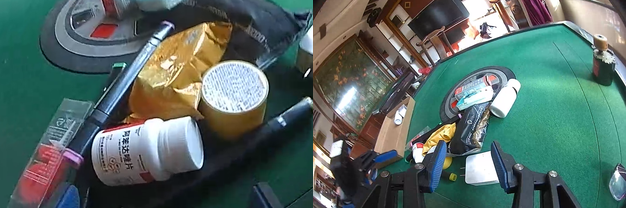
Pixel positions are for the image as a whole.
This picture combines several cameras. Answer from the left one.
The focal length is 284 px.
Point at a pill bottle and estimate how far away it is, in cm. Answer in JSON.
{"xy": [146, 152], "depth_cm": 14.0}
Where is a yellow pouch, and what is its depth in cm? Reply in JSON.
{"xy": [188, 59], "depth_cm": 16.6}
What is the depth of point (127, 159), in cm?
14.4
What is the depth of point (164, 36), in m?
0.22
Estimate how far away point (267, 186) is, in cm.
9.9
